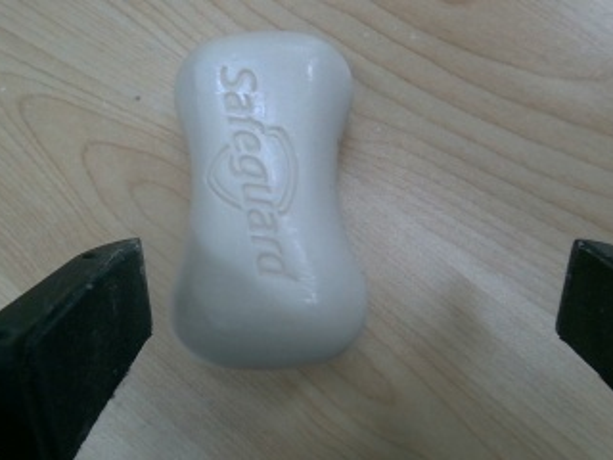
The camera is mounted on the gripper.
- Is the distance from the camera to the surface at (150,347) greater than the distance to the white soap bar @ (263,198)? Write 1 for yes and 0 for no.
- 1
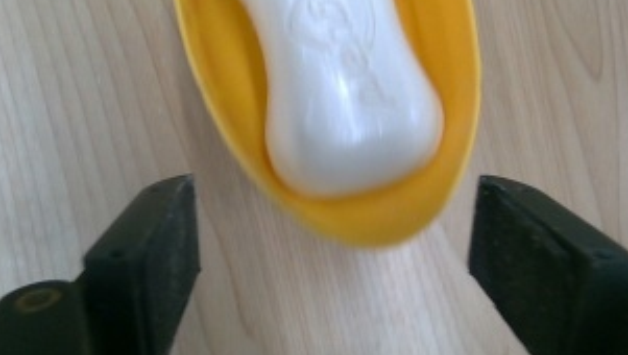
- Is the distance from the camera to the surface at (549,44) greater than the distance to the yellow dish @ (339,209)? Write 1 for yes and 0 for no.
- 1
